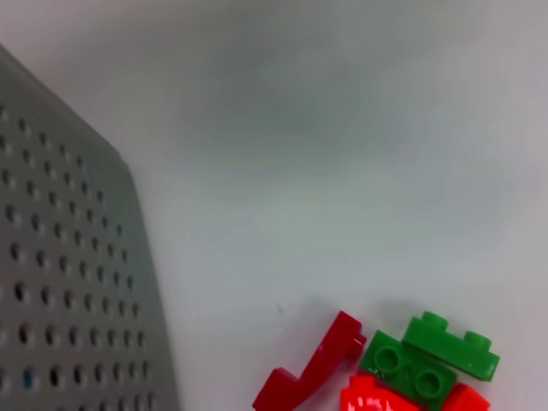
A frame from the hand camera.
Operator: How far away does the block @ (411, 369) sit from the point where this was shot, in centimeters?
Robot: 19 cm
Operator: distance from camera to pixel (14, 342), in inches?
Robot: 5 in
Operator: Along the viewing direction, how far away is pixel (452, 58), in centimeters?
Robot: 22 cm
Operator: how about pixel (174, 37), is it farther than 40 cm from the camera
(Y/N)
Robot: N
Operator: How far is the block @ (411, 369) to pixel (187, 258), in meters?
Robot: 0.10 m
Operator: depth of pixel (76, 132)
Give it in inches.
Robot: 7 in
